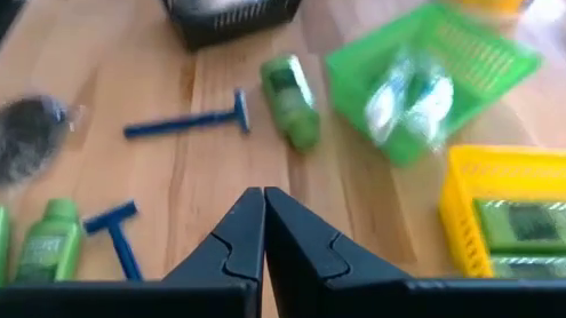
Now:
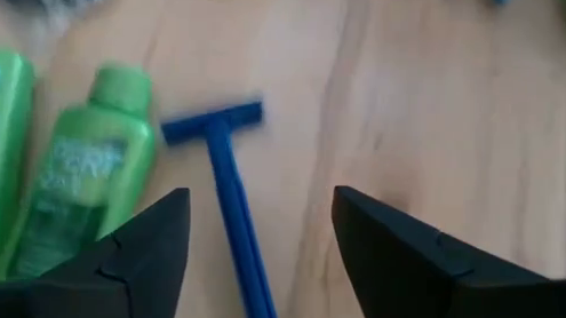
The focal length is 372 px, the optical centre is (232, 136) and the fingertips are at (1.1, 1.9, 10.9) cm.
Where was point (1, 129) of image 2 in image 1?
out of view
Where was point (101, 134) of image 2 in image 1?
[51, 232]
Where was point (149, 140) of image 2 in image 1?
[77, 231]
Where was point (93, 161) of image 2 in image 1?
[49, 246]
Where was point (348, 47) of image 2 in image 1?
[178, 167]
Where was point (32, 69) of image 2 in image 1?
[9, 213]
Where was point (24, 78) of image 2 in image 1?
[5, 217]
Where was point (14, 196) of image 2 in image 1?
[4, 274]
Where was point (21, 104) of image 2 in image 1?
[4, 230]
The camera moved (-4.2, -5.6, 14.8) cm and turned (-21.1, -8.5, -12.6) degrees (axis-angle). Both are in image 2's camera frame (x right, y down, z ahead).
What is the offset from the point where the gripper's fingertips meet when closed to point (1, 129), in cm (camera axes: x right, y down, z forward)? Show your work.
Match in image 1: out of view, so can't triangulate
Estimated depth ~ 13.5 cm
Right of the camera = (x - centre x) * depth / focal length = (1 - 232) * 13.5 / 372 = -8.4 cm
Down from the camera = (y - centre y) * depth / focal length = (129 - 136) * 13.5 / 372 = -0.3 cm
From the fingertips = (right, down, depth) - fingertips = (-8.4, -0.3, 13.5) - (1.1, 1.9, 10.9) = (-9.5, -2.2, 2.6) cm
Is that point where the fingertips would close? no
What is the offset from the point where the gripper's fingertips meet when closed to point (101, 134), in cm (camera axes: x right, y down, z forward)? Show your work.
Match in image 1: (51, 232)
Lens distortion: small
Corrected for the turn = (51, 232) rotated by (21.1, 8.5, 12.6) degrees = (116, 59)
Disparity in y = 59 - 134 = -75 px
Pixels from centre = 59 - 136 = -77 px
Depth = (focal length * move down - pixels from centre * move ahead) / disparity = (372 * (-5.6) - (-77) * 14.8) / (-75) = (-2083.2 - (-1139.6)) / (-75) = -943.6 / (-75) = 12.6 cm
Right of the camera = (x - centre x) * depth / focal length = (101 - 232) * 12.6 / 372 = -4.4 cm
Down from the camera = (y - centre y) * depth / focal length = (134 - 136) * 12.6 / 372 = -0.1 cm
From the fingertips = (right, down, depth) - fingertips = (-4.4, -0.1, 12.6) - (1.1, 1.9, 10.9) = (-5.5, -2.0, 1.7) cm
Is that point where the fingertips would close? no
